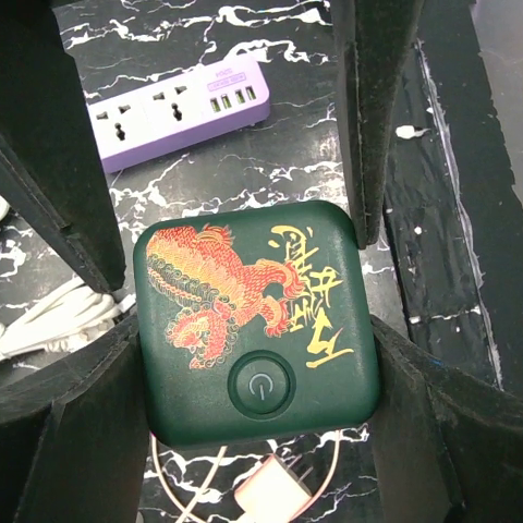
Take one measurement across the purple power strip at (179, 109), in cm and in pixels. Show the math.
Actual size ≈ 5.5 cm
Endpoints: (169, 79), (191, 144)
Size in pixels = √((191 − 169)² + (144 − 79)²) = 69 px
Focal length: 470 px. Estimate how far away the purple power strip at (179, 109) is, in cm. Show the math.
Distance from the camera = focal length × actual size / size in pixels = 470 × 5.5 / 69 = 37.5 cm
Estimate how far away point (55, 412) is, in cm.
7.2
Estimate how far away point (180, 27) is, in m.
0.432
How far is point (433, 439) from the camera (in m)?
0.082
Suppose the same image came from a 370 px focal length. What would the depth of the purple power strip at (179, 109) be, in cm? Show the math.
Distance from the camera = focal length × actual size / size in pixels = 370 × 5.5 / 69 = 29.5 cm
